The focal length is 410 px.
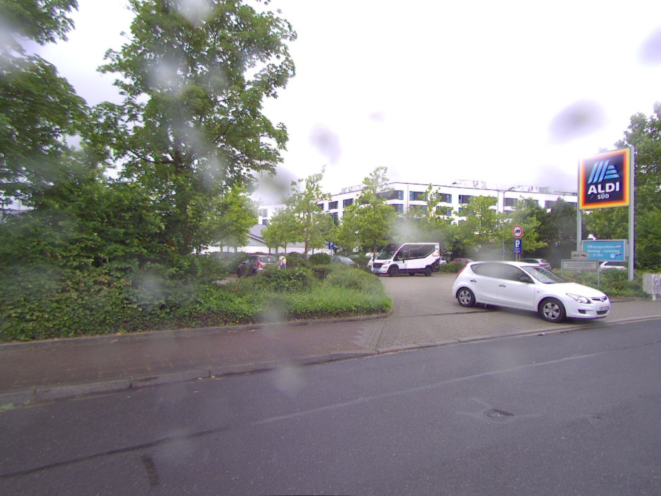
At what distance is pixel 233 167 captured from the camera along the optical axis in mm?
11714

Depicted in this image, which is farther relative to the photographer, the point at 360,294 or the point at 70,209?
the point at 360,294

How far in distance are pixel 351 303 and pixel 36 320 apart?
6315 millimetres

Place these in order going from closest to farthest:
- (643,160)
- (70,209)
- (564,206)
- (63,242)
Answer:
(63,242) < (70,209) < (643,160) < (564,206)

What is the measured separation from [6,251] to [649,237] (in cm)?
2784

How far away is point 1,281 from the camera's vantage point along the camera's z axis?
6235 millimetres

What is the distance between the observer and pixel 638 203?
2668cm

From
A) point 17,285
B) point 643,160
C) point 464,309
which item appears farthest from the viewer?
point 643,160

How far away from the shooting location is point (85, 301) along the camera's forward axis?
6769mm

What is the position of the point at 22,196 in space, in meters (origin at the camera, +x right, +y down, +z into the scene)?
(-5.87, -0.95, 7.47)

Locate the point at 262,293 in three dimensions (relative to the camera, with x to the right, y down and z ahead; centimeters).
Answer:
(-164, 105, 963)

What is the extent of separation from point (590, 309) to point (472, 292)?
3118mm

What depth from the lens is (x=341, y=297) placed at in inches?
394

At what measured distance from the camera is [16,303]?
6232 mm

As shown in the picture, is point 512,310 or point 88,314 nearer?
point 88,314

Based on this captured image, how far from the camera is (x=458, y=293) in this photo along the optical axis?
523 inches

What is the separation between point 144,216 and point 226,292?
2.24m

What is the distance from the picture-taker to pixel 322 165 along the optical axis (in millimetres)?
32647

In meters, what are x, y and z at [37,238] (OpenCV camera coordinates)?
(-4.94, -0.16, 6.63)

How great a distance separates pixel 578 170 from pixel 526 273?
446 inches

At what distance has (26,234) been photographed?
6.71m

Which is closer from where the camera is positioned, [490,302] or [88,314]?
[88,314]

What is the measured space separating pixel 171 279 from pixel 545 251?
212ft
